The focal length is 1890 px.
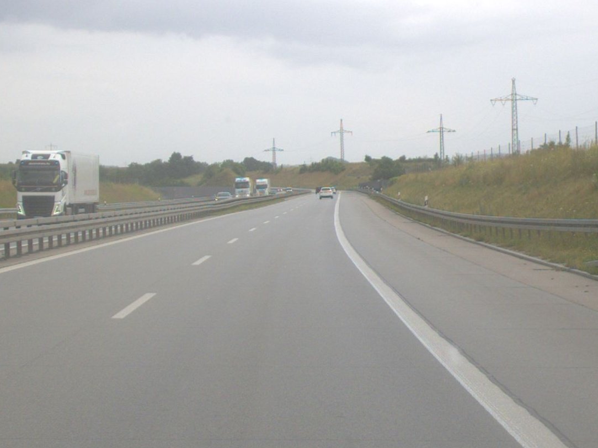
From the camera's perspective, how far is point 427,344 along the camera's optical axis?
19140 mm

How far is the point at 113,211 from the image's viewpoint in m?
65.8

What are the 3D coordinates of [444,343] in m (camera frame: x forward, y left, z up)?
(19.46, -1.50, -1.22)

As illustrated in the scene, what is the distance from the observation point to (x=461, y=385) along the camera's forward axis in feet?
50.2

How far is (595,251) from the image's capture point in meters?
41.3

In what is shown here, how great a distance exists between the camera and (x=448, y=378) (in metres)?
15.8

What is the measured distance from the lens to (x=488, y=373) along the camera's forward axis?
16205 millimetres

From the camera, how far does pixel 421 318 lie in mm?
23081

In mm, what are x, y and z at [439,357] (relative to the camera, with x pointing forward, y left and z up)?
(17818, -1323, -1249)

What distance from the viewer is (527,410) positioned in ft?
44.1

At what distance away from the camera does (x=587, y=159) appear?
65.8 metres
